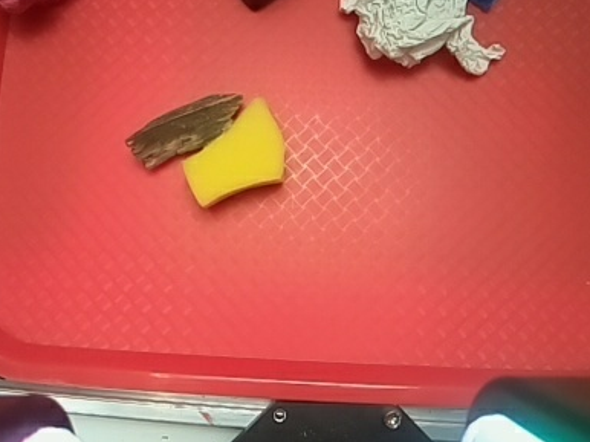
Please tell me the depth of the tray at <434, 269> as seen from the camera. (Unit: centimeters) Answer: About 28.9 centimeters
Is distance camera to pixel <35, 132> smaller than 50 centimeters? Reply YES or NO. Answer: YES
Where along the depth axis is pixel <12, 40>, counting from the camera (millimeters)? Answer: About 295 millimeters
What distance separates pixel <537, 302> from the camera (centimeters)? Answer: About 29.0 centimeters
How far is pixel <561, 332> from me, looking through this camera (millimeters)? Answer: About 288 millimeters
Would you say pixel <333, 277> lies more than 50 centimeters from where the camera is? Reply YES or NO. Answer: NO
